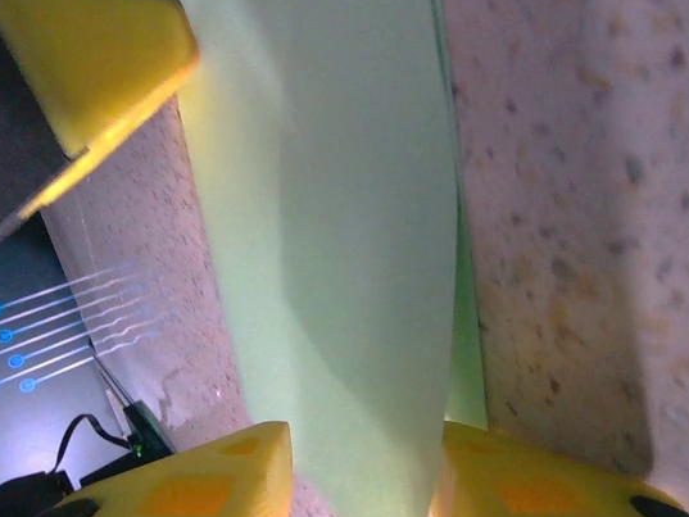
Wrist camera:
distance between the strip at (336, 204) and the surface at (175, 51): 5.7 cm.
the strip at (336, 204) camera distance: 10.0 cm.
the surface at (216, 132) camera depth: 13.1 cm.
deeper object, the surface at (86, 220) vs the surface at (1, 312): The surface at (1, 312).
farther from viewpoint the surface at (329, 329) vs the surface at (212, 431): The surface at (212, 431).
